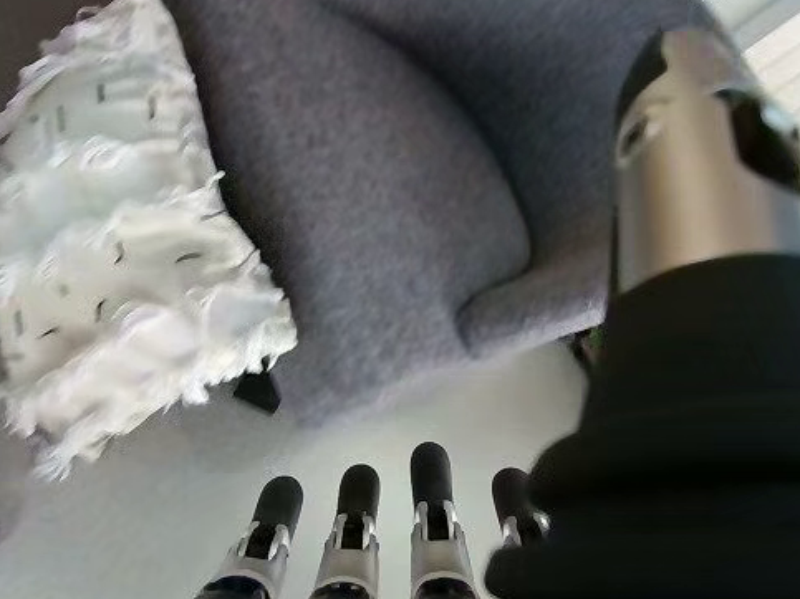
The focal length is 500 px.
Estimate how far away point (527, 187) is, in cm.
90.6
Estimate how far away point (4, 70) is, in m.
0.77
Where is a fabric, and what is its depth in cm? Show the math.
Location: (106, 267)
Edges: (18, 90), (180, 399)
Apparent size = sqrt((180 - 18)^2 + (399 - 90)^2) = 349 px
Real size: about 33.6 cm
Distance = focal length * real size / apparent size = 500 * 33.6 / 349 = 48.1 cm
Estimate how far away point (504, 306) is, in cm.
59.2
